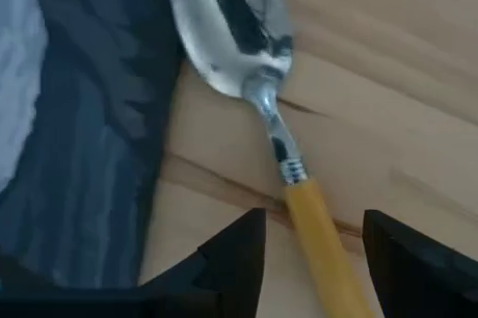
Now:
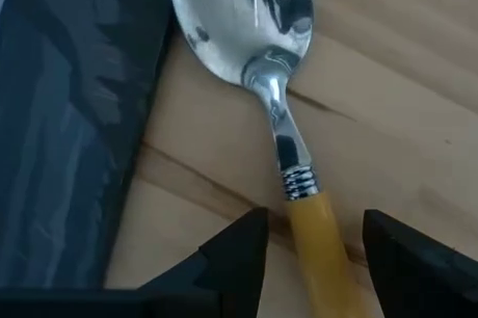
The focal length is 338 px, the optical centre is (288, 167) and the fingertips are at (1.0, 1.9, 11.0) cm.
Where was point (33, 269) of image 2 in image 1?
[86, 260]
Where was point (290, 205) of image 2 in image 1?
[286, 189]
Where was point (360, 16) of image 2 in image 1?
[331, 34]
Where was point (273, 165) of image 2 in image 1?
[271, 160]
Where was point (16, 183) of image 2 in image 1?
[67, 192]
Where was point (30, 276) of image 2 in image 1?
[85, 266]
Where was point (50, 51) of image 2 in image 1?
[84, 83]
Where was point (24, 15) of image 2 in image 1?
[61, 56]
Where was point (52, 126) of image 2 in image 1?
[92, 144]
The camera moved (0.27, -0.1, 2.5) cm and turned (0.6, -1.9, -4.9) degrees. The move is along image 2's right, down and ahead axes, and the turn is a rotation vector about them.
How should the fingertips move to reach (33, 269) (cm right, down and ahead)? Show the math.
Match in image 1: (86, 260)
Lens distortion: small
Without the rotation = (86, 260) rotated by (-0.6, 1.9, 4.9) degrees = (93, 245)
Disparity in x = 93 - 33 = 60 px
Pixels from centre = 93 - 288 = -195 px
Depth = (focal length * move right - pixels from centre * move ahead) / disparity = (338 * 0.27 - (-195) * 2.5) / 60 = (91.26 - (-487.5)) / 60 = 578.76 / 60 = 9.6 cm
Right of the camera = (x - centre x) * depth / focal length = (33 - 288) * 9.6 / 338 = -7.2 cm
Down from the camera = (y - centre y) * depth / focal length = (269 - 167) * 9.6 / 338 = 2.9 cm
From the fingertips = (right, down, depth) - fingertips = (-7.2, 2.9, 9.6) - (1.0, 1.9, 11.0) = (-8.2, 1.0, -1.4) cm
Between the fingers? no
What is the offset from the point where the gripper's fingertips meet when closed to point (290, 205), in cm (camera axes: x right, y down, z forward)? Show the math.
Match in image 1: (286, 189)
Lens distortion: small, but the point shifts too little to triangulate reliably
Estimated depth: about 10.0 cm
Right of the camera = (x - centre x) * depth / focal length = (290 - 288) * 10.0 / 338 = 0.1 cm
Down from the camera = (y - centre y) * depth / focal length = (205 - 167) * 10.0 / 338 = 1.1 cm
From the fingertips = (right, down, depth) - fingertips = (0.1, 1.1, 10.0) - (1.0, 1.9, 11.0) = (-0.9, -0.8, -1.0) cm
Between the fingers? maybe
